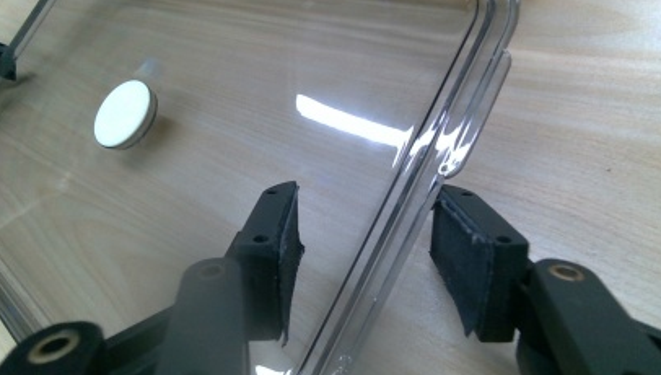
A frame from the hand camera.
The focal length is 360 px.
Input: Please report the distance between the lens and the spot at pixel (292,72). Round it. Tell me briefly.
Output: Looks like 17 centimetres.
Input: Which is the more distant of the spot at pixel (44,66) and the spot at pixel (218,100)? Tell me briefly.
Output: The spot at pixel (44,66) is the farther one.
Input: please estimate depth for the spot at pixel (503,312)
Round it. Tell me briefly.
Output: Approximately 7 centimetres.
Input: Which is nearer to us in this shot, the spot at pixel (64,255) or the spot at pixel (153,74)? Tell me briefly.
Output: That's the spot at pixel (64,255).
